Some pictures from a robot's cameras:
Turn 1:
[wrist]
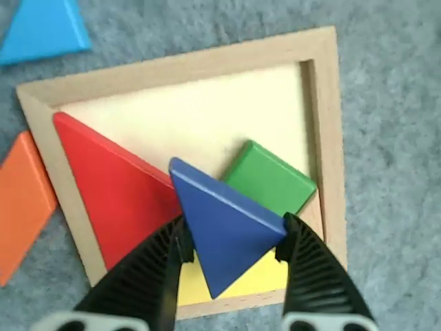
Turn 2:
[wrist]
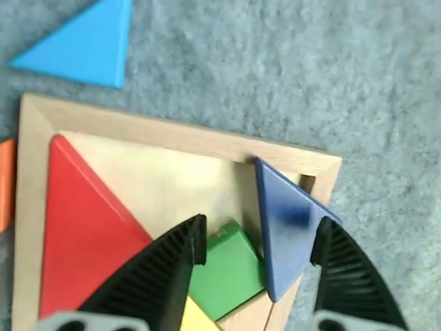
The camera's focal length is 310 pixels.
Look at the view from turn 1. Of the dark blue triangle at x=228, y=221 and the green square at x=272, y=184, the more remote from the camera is the green square.
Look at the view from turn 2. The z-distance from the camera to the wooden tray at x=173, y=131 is 0.11 m.
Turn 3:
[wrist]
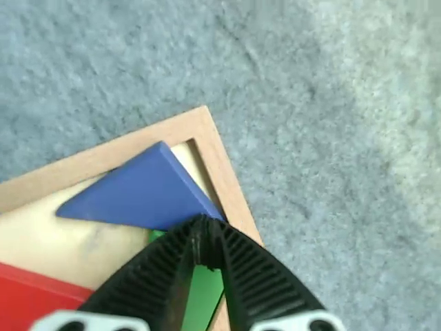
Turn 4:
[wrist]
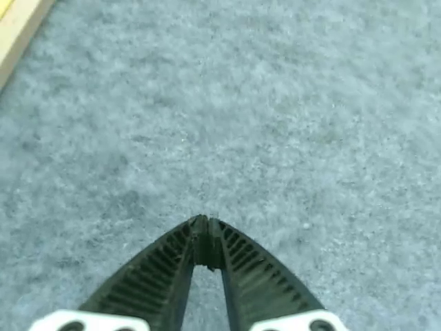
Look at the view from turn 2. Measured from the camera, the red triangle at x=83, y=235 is 0.12 m away.
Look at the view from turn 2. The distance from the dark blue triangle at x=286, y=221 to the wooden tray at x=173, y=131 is 0.06 m.
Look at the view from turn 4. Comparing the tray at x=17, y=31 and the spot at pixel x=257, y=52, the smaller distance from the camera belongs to the tray at x=17, y=31.
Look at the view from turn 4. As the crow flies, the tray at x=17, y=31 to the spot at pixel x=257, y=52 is 0.11 m.
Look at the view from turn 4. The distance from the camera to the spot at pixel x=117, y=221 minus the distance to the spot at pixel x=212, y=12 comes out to -0.03 m.
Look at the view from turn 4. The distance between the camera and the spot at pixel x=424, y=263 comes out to 0.16 m.
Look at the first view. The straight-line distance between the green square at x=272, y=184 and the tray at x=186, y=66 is 0.06 m.
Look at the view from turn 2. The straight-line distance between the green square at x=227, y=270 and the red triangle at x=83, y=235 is 0.06 m.
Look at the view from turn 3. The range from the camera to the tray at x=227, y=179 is 0.12 m.
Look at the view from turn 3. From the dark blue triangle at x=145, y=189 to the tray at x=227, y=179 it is 0.03 m.
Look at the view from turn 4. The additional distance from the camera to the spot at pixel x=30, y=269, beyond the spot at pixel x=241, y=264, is 0.03 m.
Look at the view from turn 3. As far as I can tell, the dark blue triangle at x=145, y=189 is 0.11 m from the camera.
